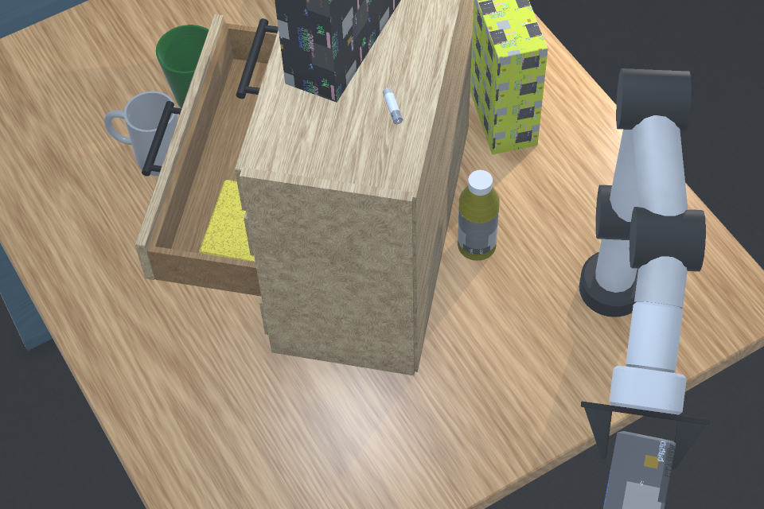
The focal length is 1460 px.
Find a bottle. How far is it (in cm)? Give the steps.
Position in the image: (478, 217)
Opposite edges: (458, 214), (497, 216)
Apparent span = sqrt((497 - 458)^2 + (216 - 214)^2) = 39 px
True span: about 4.9 cm
Distance = focal length * true span / apparent span = 1460 * 4.9 / 39 = 183.4 cm
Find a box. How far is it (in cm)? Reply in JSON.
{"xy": [508, 72], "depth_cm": 187.0}
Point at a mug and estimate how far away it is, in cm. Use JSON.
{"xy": [140, 124], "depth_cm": 200.0}
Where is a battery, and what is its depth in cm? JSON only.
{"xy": [392, 106], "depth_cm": 156.4}
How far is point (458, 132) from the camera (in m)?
1.884
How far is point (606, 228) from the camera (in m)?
1.718
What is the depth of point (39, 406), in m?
2.866
